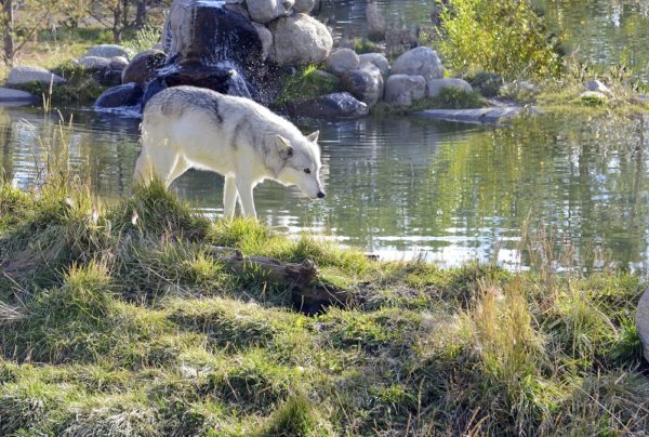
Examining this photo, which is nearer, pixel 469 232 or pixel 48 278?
pixel 48 278

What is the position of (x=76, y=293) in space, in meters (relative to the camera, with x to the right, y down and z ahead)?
(-1.57, 0.48, 6.05)

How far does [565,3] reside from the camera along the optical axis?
26406 mm

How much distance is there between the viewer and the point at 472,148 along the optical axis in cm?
1513

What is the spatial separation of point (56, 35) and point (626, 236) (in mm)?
25341

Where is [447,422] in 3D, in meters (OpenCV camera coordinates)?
(0.63, 1.05, 4.94)

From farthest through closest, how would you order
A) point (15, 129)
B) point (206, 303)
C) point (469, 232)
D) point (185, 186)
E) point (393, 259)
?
point (15, 129), point (185, 186), point (469, 232), point (393, 259), point (206, 303)

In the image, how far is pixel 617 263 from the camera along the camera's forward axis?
8.14 m

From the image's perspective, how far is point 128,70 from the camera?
21.5 meters

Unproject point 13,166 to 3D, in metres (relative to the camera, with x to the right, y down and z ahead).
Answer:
(-4.16, -0.70, 12.80)

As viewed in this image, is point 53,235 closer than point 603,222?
Yes

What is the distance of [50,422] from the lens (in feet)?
15.8

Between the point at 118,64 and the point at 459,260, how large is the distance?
1646 cm

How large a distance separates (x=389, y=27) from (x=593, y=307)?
26046mm

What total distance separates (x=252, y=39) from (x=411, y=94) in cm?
382

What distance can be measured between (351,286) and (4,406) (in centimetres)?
243

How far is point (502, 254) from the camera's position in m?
8.69

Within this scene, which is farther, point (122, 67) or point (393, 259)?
point (122, 67)

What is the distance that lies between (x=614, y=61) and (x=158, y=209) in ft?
64.1

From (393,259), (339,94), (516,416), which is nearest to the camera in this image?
(516,416)

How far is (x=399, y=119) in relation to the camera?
19.6 m

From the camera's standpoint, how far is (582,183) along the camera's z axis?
39.5 ft

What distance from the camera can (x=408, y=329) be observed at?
573 centimetres
